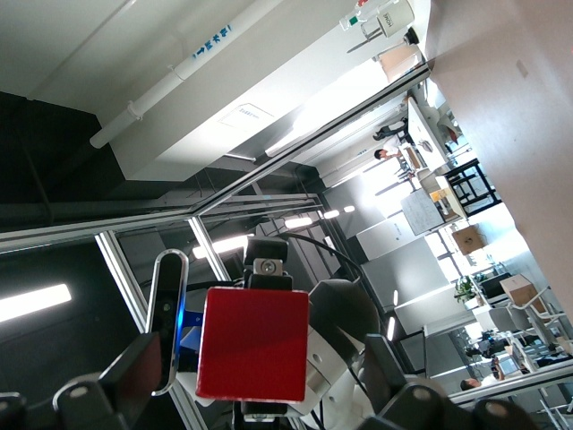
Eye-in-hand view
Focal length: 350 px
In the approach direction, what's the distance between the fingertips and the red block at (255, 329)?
0.5 in
